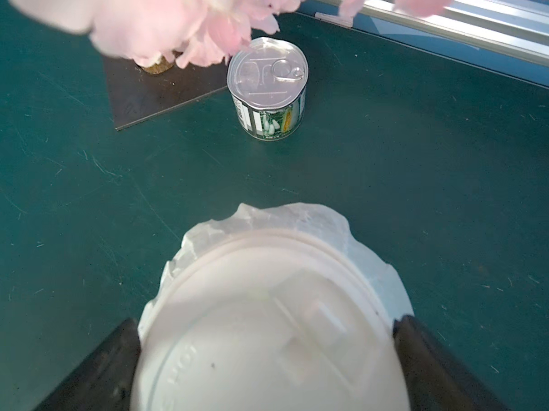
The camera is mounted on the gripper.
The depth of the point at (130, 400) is 9.2cm.
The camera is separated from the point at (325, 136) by 33.1cm.
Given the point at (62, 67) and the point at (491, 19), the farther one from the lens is the point at (62, 67).
